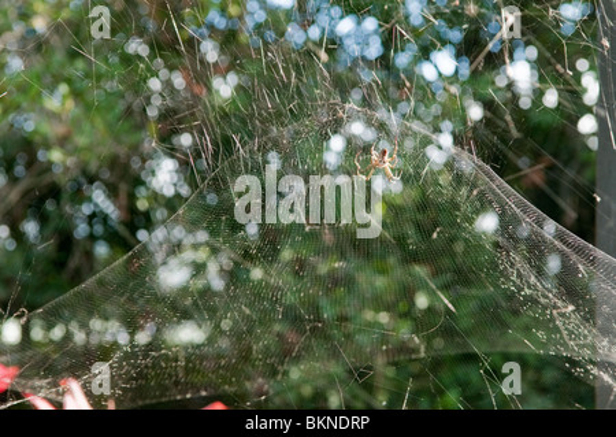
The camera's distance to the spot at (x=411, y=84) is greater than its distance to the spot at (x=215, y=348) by 0.142 m.
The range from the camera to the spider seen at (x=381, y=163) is 0.604 m.
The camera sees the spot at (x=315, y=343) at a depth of 0.548 m.
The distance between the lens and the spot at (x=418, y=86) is 0.679 m.
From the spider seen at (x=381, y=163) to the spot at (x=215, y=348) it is 0.171 m.
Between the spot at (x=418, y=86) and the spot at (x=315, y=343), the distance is 0.234 m.
